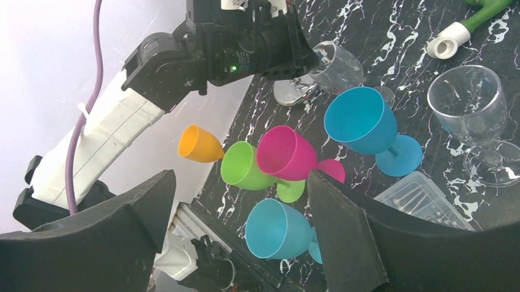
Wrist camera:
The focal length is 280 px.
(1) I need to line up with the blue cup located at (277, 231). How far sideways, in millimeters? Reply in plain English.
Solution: Measured left/right from the fingertips, the blue cup located at (277, 231) sits 57 mm right.
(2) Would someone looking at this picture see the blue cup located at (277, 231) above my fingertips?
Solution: No.
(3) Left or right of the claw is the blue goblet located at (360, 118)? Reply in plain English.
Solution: In this image, the blue goblet located at (360, 118) sits on the gripper's right.
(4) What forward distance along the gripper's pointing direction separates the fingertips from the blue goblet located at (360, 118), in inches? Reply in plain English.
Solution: The blue goblet located at (360, 118) lies ahead of the gripper tips, along the gripper axis, by 8.5 in.
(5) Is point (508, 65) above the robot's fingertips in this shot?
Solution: Yes.
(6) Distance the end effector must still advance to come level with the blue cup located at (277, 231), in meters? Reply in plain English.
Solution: Along where the gripper points, the separation between its tips and the blue cup located at (277, 231) is 0.096 m.
